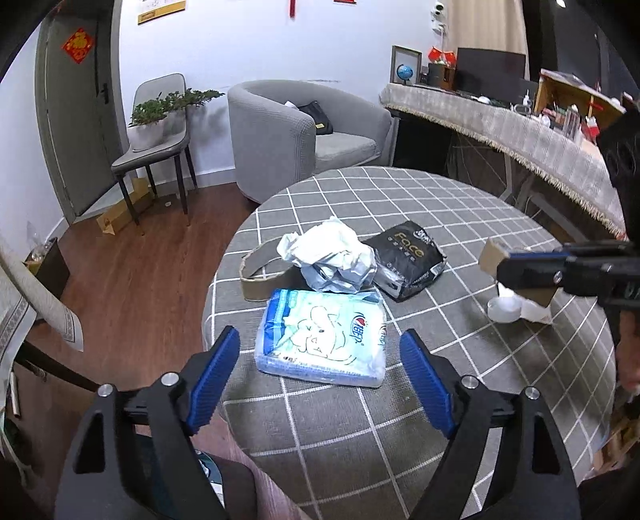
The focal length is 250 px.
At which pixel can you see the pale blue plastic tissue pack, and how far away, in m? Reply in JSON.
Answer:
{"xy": [322, 336], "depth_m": 0.131}

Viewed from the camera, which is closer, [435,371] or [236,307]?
[435,371]

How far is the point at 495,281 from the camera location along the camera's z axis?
19.2cm

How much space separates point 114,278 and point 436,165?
2.071m

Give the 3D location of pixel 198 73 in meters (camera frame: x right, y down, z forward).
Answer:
(-0.705, -1.124, 0.979)

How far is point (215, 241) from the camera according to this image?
3.477 feet

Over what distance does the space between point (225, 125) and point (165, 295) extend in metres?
1.087

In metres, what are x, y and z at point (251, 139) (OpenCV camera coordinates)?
(-0.274, -0.519, 0.891)

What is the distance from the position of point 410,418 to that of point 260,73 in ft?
5.309

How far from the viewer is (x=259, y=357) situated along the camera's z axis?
0.410ft

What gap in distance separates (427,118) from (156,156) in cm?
137.8

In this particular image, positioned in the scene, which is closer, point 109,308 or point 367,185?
point 367,185

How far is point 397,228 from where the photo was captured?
0.207m

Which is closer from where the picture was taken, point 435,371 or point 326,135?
point 435,371

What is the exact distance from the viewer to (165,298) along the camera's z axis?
31.68 inches

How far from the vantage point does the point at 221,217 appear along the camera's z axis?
120.5 centimetres

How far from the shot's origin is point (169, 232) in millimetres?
1113

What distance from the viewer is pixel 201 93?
95.9 centimetres
